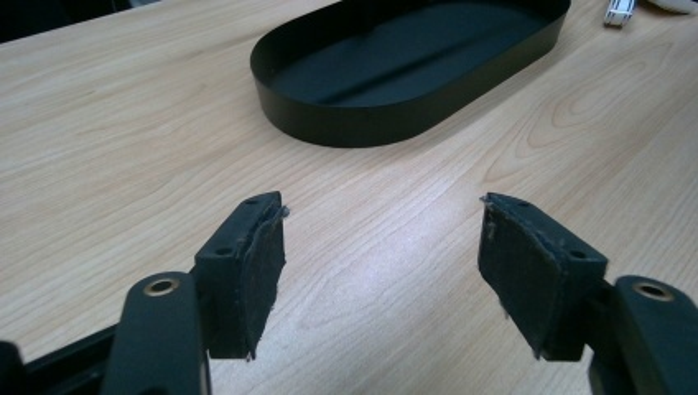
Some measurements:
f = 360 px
- sensor-to-spot at column 664, row 297 distance: 6.2 cm
- the spot at column 601, row 74 or the spot at column 125, row 53 in front: the spot at column 601, row 74
- depth reading for the spot at column 410, row 157: 22.2 cm
- the spot at column 608, row 46 / the spot at column 664, row 297 distance: 32.9 cm
- the spot at column 41, row 349 distance to camera: 15.1 cm
